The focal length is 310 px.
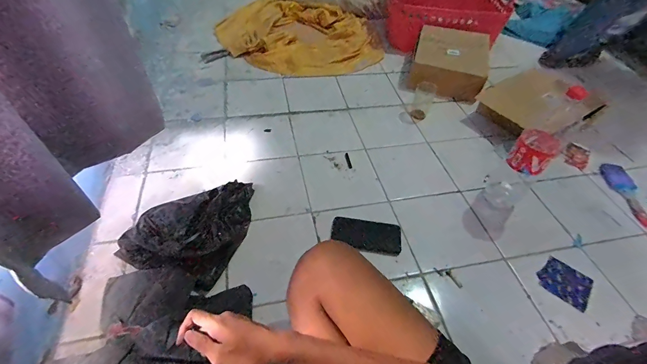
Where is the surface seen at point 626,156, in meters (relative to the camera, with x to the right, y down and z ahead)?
(0.976, -0.081, 1.008)

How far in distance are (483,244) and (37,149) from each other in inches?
33.51

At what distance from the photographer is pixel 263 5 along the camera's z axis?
1463 mm

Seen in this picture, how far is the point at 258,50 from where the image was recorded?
4.052 feet

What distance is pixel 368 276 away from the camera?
0.471m

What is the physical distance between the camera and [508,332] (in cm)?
60.8

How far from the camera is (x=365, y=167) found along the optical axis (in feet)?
2.885

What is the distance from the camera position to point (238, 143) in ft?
2.987

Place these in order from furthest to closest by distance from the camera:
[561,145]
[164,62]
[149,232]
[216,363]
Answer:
[164,62] > [561,145] > [149,232] > [216,363]

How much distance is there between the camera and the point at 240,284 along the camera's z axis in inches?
25.04

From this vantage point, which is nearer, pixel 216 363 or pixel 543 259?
pixel 216 363

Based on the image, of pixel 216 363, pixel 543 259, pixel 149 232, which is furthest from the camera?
pixel 543 259

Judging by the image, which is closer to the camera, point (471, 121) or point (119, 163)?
point (119, 163)

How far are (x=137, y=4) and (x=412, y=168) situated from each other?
3.848 feet

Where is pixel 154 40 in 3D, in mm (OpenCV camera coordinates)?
(-666, -558, 1234)

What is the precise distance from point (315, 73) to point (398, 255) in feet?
2.697

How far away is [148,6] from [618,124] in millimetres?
1749

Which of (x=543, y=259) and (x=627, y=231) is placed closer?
(x=543, y=259)

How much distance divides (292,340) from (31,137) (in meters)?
0.425

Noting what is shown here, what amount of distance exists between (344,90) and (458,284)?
0.750m

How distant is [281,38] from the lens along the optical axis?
4.236 feet

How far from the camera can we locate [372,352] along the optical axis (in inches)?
16.24

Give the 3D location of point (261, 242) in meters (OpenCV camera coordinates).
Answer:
(-0.136, 0.132, 0.690)
